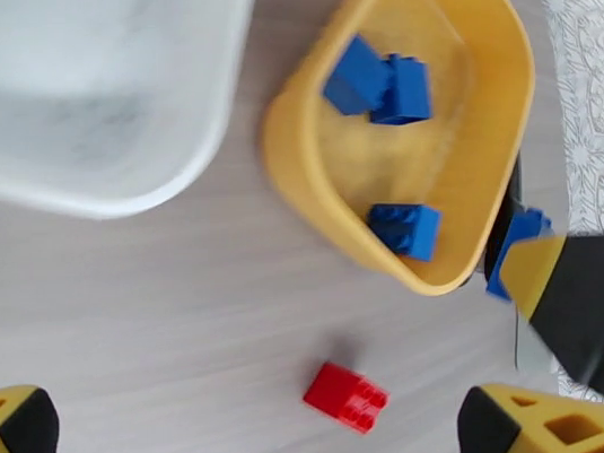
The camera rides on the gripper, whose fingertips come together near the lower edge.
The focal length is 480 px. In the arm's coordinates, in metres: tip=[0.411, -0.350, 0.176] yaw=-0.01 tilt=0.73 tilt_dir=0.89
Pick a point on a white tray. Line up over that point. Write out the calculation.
White tray: at (59, 186)
Where the gripper would land: (89, 313)
Error right in the picture ≈ -0.026 m
Error up in the picture ≈ 0.059 m
Picture right, in the arm's axes = (cos(yaw), sin(yaw)) = (cos(-0.01), sin(-0.01)) = (1.000, -0.010)
Picture up, in the arm's axes = (-sin(yaw), cos(yaw)) = (0.010, 1.000)
Move = error right × picture right + error up × picture up = -0.026 × (1.000, -0.010) + 0.059 × (0.010, 1.000) = (-0.025, 0.059) m
Goal = tip + move = (0.411, -0.350) + (-0.025, 0.059) = (0.386, -0.291) m
Length of the move = √((-0.025)² + 0.059²) = 0.064 m
Lined up to begin with (within 0.02 m)? 0.064 ≥ 0.02, so no
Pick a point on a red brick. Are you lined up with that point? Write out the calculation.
Red brick: at (347, 395)
Where the gripper would land: (89, 313)
Error right in the picture ≈ 0.143 m
Error up in the picture ≈ -0.056 m
Picture right, in the arm's axes = (cos(yaw), sin(yaw)) = (cos(-0.01), sin(-0.01)) = (1.000, -0.010)
Picture up, in the arm's axes = (-sin(yaw), cos(yaw)) = (0.010, 1.000)
Move = error right × picture right + error up × picture up = 0.143 × (1.000, -0.010) + (-0.056) × (0.010, 1.000) = (0.142, -0.057) m
Goal = tip + move = (0.411, -0.350) + (0.142, -0.057) = (0.553, -0.407) m
Length of the move = √(0.142² + (-0.057)²) = 0.153 m
Lined up (within 0.02 m)? 0.153 ≥ 0.02, so no
